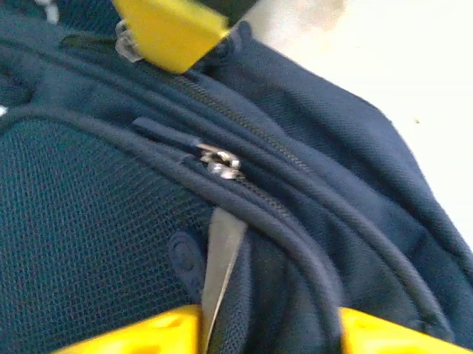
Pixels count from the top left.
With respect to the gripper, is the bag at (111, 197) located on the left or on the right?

left

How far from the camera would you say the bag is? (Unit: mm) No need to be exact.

around 96 millimetres

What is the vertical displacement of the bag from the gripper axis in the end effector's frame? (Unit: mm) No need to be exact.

up 32 millimetres

